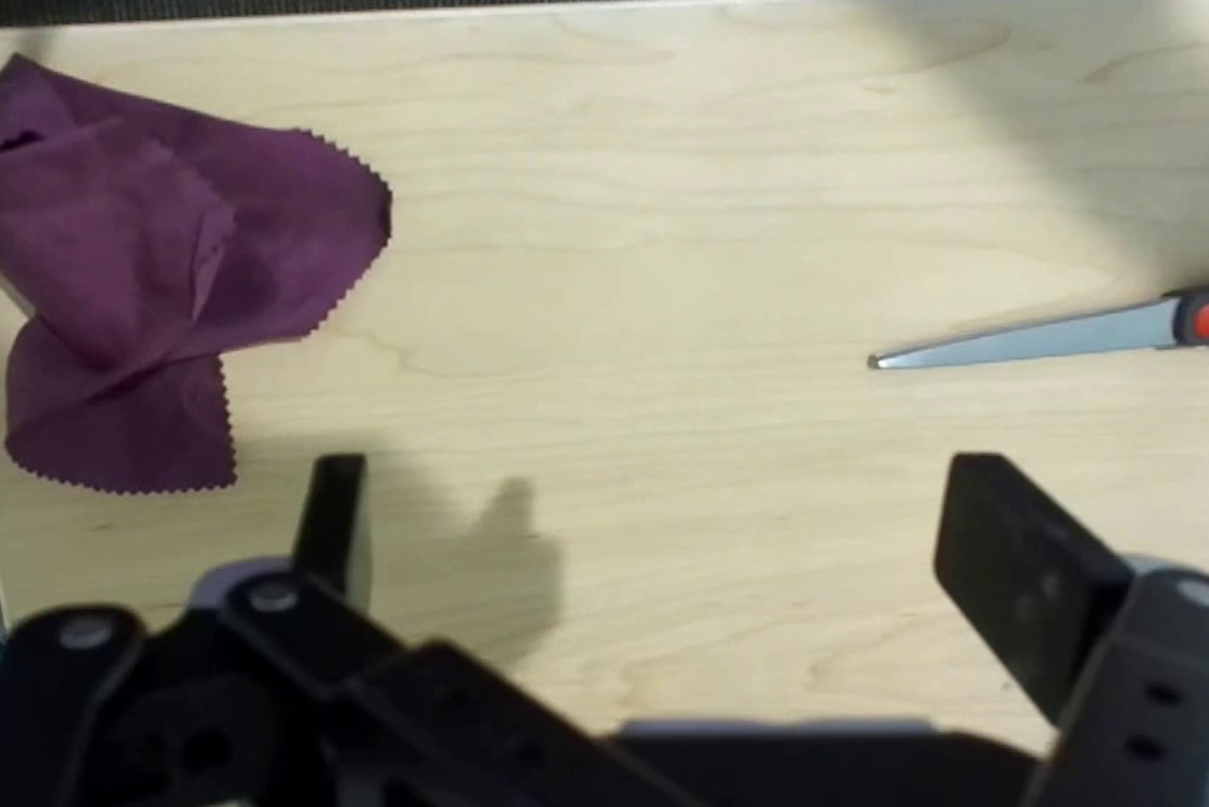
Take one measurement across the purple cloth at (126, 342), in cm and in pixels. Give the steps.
Real span ≈ 11.0 cm
Edge pixels: (88, 488), (189, 110)
Span in the image = sqrt((189 - 88)^2 + (488 - 110)^2) = 391 px
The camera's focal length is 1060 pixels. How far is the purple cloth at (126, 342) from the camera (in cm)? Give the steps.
Distance from the camera = focal length * real span / span in the image = 1060 * 11.0 / 391 = 29.8 cm
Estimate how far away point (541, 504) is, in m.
0.347
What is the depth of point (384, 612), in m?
0.355
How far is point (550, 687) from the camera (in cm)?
36.8
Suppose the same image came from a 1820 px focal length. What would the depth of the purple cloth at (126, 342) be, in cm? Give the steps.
Distance from the camera = focal length * real span / span in the image = 1820 * 11.0 / 391 = 51.2 cm
